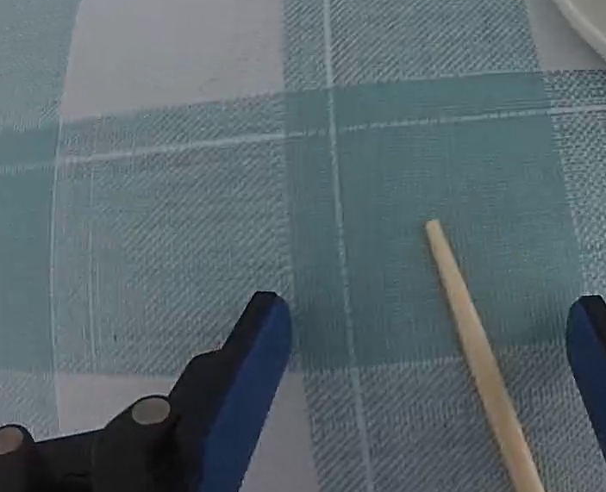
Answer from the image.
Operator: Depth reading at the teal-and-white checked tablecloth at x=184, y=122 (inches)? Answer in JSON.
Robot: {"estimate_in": 5.7}
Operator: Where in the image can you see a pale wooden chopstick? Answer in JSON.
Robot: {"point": [518, 458]}
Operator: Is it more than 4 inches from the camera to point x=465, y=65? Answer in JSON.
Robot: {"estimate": true}
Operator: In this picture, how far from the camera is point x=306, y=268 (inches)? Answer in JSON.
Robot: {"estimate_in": 5.3}
